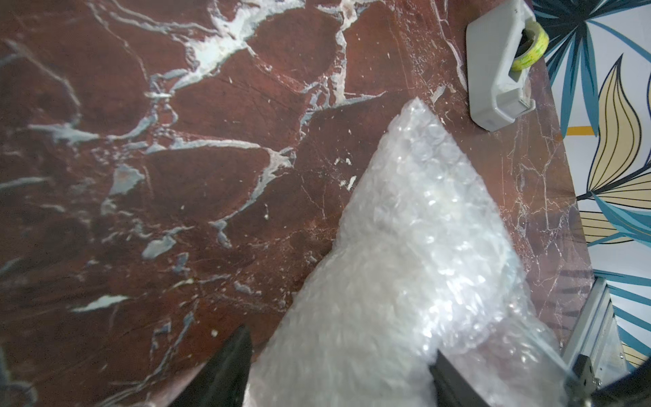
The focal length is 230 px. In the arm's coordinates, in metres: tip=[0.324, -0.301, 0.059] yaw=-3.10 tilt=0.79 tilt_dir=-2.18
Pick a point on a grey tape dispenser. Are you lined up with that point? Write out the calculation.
Grey tape dispenser: at (499, 70)
Where the gripper would land if it went straight down: (324, 331)
Offset right in the picture ~ 0.218 m
Offset up in the picture ~ 0.196 m
Picture right, in the arm's axes = (cos(yaw), sin(yaw)) = (cos(-3.10), sin(-3.10)) = (-0.999, -0.042)
Picture up, in the arm's axes = (-sin(yaw), cos(yaw)) = (0.042, -0.999)
Move = offset right * picture right + offset up * picture up = 0.218 * (-0.999, -0.042) + 0.196 * (0.042, -0.999) = (-0.210, -0.205) m
Target = tip + move = (0.324, -0.301) + (-0.210, -0.205) = (0.114, -0.506) m
Distance to move = sqrt((-0.210)**2 + (-0.205)**2) = 0.293 m
Lined up (within 0.02 m)? 0.293 >= 0.02, so no
